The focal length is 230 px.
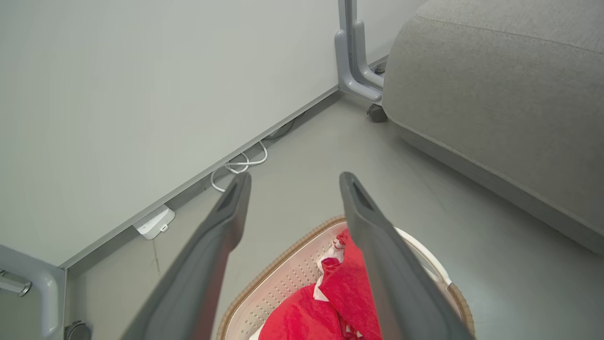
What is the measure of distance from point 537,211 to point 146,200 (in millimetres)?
832

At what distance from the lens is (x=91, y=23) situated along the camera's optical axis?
357 mm

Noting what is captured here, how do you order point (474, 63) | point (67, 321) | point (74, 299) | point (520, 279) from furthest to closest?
point (74, 299), point (67, 321), point (520, 279), point (474, 63)

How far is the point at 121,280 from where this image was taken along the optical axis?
21.86 inches

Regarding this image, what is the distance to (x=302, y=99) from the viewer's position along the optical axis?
2.358 ft

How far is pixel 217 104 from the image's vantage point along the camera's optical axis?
0.56 m

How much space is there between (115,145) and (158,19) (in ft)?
0.88

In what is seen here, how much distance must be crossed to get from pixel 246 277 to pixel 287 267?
18.3 cm

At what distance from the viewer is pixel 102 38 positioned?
37.6 cm

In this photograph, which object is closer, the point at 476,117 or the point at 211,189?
the point at 476,117

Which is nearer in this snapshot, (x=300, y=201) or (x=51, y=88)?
(x=51, y=88)

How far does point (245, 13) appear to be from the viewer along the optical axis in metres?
0.49

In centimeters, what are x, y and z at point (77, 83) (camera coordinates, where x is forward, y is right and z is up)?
(38.5, -39.3, 13.8)

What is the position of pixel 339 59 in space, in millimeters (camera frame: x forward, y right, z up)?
(719, 116, 321)

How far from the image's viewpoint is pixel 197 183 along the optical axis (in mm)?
722

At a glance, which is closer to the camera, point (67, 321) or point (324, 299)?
point (324, 299)

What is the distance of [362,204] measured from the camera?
0.08m

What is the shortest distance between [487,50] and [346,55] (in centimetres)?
44.6

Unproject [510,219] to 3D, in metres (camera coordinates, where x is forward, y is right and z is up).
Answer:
(0.450, 0.422, -0.116)

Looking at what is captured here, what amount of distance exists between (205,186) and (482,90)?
0.70 metres

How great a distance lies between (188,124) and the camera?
544mm

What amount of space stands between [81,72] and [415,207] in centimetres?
70.7

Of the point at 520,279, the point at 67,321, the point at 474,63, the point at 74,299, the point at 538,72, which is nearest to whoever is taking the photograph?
the point at 538,72
